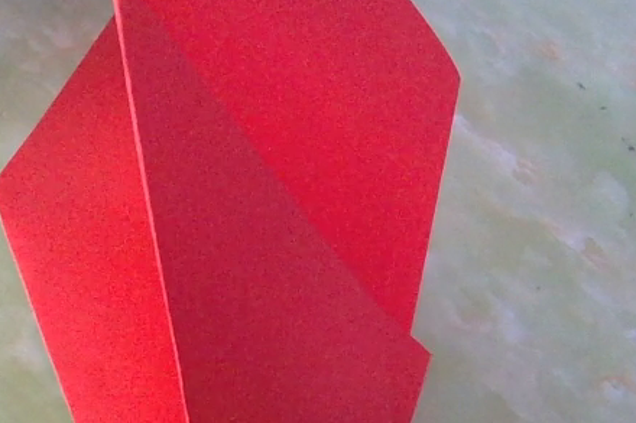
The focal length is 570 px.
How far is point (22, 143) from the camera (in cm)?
12.7
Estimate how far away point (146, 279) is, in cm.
11.9
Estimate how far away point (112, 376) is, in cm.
11.1
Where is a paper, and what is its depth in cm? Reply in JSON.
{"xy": [221, 276], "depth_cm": 8.4}
